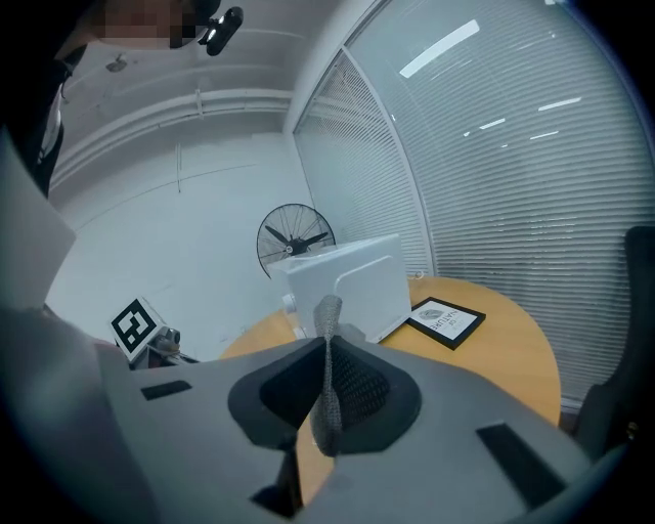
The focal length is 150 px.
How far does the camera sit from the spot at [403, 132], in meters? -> About 0.598m.
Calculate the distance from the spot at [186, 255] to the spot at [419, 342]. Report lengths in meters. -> About 1.857m.
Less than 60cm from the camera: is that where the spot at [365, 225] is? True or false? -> False.
